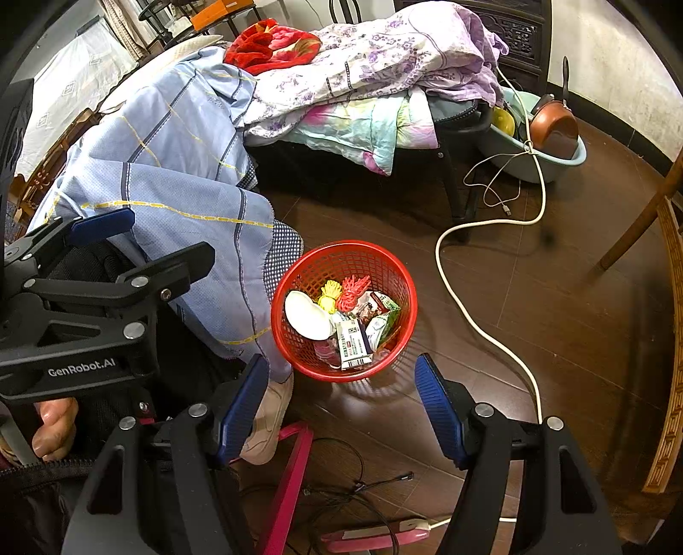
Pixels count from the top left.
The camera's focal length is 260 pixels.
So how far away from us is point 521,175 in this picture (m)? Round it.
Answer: 0.53
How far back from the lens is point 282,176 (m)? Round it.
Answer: 0.72
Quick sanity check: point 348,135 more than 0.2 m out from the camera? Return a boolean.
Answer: True
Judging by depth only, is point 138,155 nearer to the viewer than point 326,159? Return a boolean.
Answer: True
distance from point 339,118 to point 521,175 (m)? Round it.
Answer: 0.51
